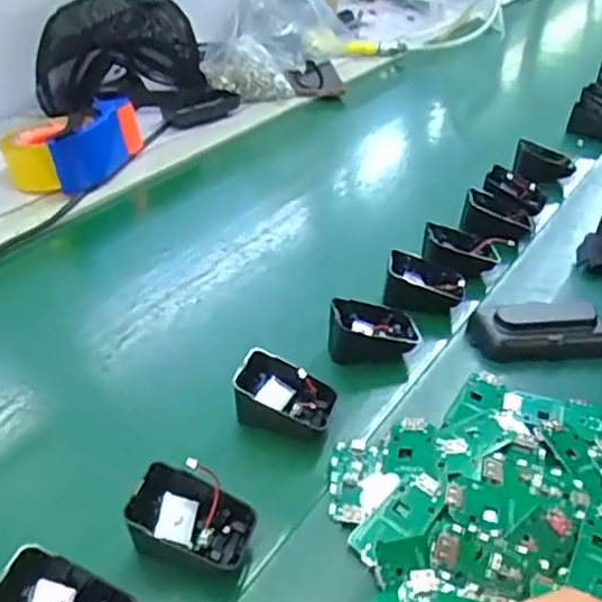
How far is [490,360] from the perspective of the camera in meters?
0.53

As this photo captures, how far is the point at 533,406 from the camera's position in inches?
18.80

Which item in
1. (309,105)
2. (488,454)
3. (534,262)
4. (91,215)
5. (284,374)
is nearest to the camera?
(488,454)

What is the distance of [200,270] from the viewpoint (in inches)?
24.38

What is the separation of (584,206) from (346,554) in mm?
504

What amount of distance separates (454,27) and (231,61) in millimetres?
649

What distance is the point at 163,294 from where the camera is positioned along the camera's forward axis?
0.59 m

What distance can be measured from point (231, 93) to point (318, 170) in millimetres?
218

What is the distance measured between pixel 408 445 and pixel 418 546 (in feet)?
0.25

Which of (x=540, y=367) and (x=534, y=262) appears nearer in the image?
(x=540, y=367)

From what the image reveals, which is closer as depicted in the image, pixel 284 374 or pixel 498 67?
pixel 284 374

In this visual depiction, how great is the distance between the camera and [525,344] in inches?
20.63

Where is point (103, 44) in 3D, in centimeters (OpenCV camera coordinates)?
(-28.4, -36.9, 96.1)

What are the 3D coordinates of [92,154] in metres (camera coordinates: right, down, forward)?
(-0.232, -0.164, 0.747)

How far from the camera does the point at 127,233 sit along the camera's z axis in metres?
0.76

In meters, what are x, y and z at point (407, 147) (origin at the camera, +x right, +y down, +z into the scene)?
(0.175, -0.252, 1.108)

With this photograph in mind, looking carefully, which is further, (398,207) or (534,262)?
(398,207)

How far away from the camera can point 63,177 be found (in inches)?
28.41

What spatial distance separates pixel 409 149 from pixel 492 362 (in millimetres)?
662

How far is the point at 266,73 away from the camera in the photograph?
3.210 feet

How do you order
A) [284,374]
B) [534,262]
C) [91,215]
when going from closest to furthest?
[284,374], [534,262], [91,215]

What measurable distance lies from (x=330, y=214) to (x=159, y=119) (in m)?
0.38

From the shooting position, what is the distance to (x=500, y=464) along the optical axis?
41.7 centimetres
